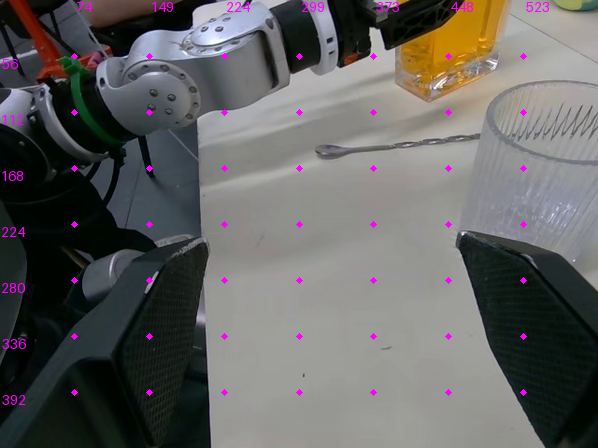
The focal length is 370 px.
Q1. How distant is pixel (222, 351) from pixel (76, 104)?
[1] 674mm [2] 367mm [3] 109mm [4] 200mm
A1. 4

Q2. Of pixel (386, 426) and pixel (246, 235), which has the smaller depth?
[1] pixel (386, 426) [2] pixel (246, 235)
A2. 1

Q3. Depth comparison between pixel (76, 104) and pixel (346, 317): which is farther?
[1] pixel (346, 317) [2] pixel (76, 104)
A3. 2

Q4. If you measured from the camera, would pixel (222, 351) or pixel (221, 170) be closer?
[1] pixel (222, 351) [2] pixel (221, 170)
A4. 1

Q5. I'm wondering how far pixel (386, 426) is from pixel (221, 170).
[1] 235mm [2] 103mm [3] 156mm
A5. 1

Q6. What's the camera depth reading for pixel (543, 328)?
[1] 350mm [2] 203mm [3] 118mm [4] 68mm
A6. 4

